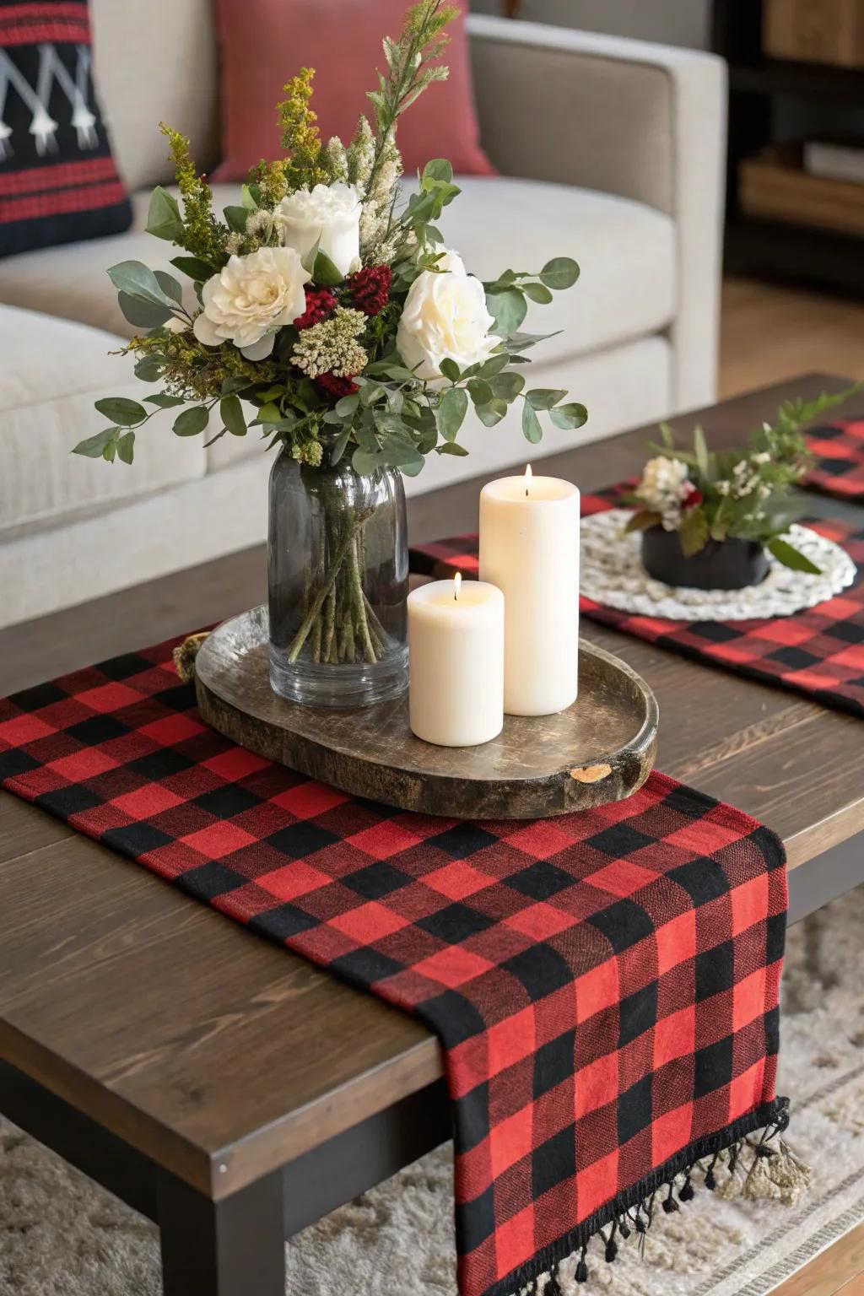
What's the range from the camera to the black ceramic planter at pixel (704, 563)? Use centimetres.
I'd estimate 230.1 centimetres.
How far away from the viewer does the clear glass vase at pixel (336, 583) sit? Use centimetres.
That's 197.3 centimetres.
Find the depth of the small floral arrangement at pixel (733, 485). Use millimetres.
The small floral arrangement at pixel (733, 485) sits about 2295 millimetres away.
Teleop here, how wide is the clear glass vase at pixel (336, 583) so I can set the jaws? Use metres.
Close to 0.104 metres.
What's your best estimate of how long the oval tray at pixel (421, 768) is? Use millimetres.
I'd put the oval tray at pixel (421, 768) at 347 millimetres.
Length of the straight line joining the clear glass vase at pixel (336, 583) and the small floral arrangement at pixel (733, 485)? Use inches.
Somewhere around 18.9 inches.
